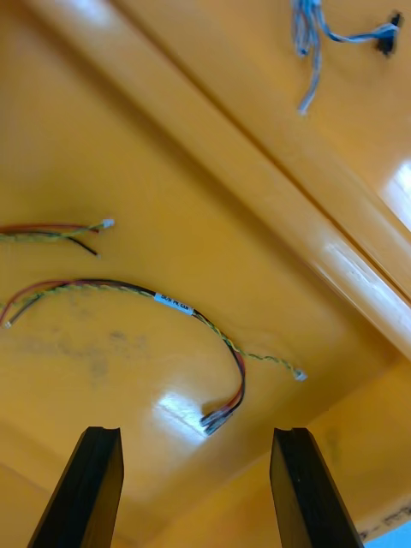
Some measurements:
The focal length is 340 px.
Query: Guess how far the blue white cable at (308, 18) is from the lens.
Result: 0.145 m.
